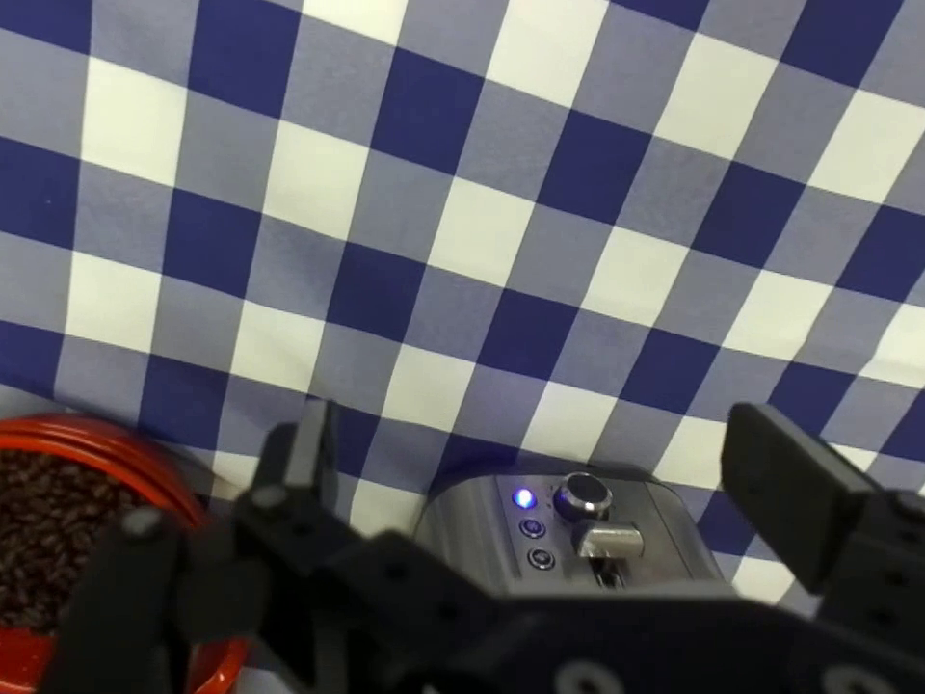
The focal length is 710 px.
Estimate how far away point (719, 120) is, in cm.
31.6
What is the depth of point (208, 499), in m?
0.388
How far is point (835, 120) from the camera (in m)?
0.319
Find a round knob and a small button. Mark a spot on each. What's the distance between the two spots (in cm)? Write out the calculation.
Round knob: pixel (583, 494), depth ≈ 33.7 cm
Small button: pixel (532, 528), depth ≈ 32.9 cm
Difference across the image ≈ 2.9 cm
Depth difference = 33.7 - 32.9 = 0.8 cm
Straight-line distance = sqrt(difference across the image^2 + depth difference^2) = sqrt(2.9^2 + 0.8^2) = 3.0 cm
